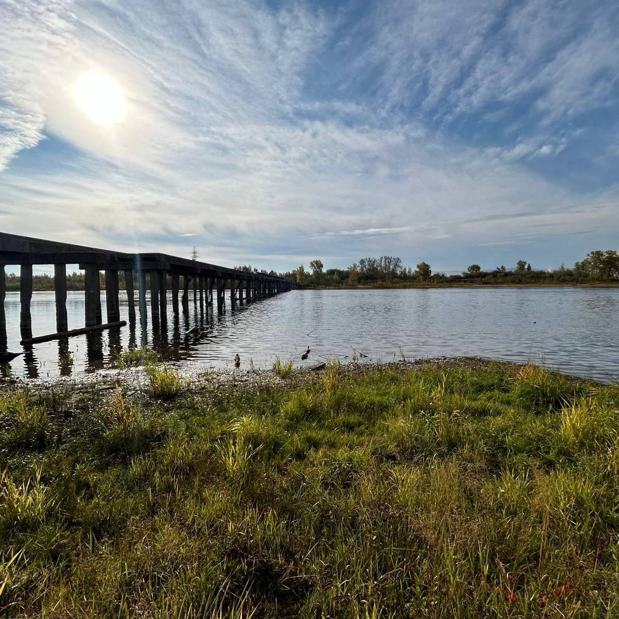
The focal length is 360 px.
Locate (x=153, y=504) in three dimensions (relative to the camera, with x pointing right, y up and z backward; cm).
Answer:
(-165, -207, -379)

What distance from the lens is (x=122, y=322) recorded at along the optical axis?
24.9 meters

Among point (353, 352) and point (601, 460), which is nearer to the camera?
point (601, 460)

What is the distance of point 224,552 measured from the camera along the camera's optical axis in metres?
2.96

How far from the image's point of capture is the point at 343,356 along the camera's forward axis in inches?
599

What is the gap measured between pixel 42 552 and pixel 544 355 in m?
16.7

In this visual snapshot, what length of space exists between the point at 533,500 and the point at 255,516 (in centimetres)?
277

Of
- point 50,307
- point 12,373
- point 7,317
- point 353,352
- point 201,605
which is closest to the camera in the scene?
point 201,605

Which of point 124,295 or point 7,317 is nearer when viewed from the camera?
point 7,317

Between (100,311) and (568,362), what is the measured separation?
24.6m

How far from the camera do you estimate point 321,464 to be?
4582 millimetres

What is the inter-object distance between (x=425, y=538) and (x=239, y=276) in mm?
45465

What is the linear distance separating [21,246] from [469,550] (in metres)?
19.2

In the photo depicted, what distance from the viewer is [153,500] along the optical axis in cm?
385

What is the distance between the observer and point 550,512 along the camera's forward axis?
3.34 meters

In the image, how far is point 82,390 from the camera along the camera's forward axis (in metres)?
9.20

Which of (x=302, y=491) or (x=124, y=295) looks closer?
(x=302, y=491)

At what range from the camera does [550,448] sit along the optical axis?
512 centimetres

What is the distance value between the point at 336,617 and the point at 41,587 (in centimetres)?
212

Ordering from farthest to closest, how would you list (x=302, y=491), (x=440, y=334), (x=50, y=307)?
(x=50, y=307) → (x=440, y=334) → (x=302, y=491)

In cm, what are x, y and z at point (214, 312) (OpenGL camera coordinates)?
(-1046, -31, -3928)

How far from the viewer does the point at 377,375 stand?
10.5 meters

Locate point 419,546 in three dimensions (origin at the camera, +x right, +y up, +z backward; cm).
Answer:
(94, -203, -306)
